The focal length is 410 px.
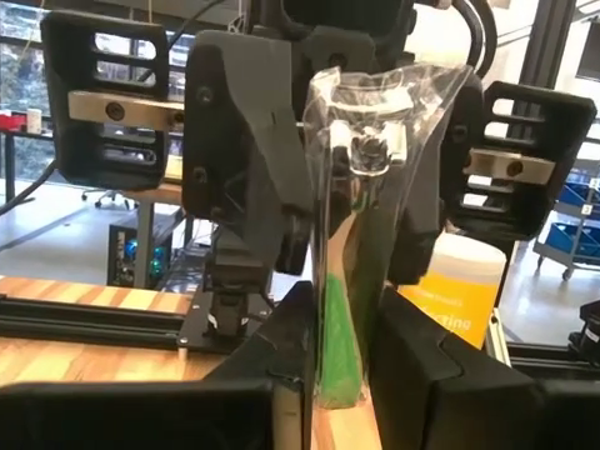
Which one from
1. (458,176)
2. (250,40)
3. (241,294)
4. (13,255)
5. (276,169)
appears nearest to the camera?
(276,169)

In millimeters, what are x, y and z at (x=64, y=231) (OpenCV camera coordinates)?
(-2063, 60, 3559)

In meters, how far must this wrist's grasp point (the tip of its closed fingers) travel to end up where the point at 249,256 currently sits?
0.42

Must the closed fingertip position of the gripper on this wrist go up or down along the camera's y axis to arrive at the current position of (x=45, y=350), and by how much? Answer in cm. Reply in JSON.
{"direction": "down", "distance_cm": 13.8}

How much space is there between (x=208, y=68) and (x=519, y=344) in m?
0.71

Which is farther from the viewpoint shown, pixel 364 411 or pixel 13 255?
pixel 13 255

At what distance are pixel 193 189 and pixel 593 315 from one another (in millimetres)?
721

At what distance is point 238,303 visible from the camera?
554mm

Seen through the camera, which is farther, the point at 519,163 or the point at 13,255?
the point at 13,255

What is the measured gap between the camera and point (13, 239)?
10.476 feet

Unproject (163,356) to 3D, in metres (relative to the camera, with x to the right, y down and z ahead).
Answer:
(-0.179, 0.173, 0.531)

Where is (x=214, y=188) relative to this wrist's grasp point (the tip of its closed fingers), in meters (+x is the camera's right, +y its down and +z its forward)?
(-0.040, -0.033, 0.027)

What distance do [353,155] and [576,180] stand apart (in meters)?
5.01

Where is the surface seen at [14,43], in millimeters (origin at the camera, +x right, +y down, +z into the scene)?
(-2717, -1733, 3875)

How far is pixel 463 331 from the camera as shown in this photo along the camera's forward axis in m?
0.43

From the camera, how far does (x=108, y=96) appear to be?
0.456ft

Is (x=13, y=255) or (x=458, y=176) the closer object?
(x=458, y=176)

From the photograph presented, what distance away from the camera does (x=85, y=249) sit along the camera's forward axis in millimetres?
3240

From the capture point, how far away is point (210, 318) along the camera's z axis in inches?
22.29

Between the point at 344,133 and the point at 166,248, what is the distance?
259.2cm

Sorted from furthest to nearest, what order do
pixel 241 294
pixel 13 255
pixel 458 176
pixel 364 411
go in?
pixel 13 255, pixel 241 294, pixel 364 411, pixel 458 176

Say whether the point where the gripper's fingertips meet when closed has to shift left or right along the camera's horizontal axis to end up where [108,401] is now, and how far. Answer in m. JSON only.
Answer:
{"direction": "left", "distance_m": 0.028}

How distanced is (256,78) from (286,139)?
2.7 centimetres

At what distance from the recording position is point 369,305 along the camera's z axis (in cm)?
8.3

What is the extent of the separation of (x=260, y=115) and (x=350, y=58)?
5.7 cm

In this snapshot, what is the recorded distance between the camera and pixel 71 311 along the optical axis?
576 millimetres

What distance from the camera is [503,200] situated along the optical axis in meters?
0.17
